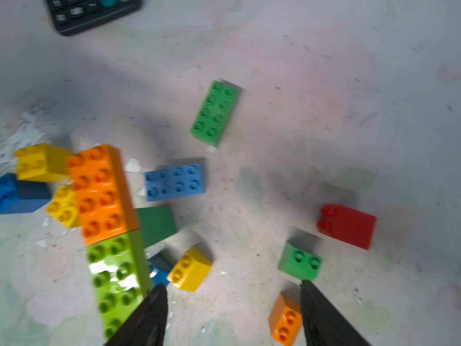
**Is the orange brick at (108, 212) located right of the jaws in this frame? Write 1 for yes and 0 for no.**
0

**To reach the green brick at (219, 103), does the yellow square brick at (42, 159) need to go left or right, judging by the image?**
right

**hey, quick one: if someone slid the yellow square brick at (42, 159) over to the orange brick at (108, 212), would it be getting closer to the camera or farther from it?**
closer

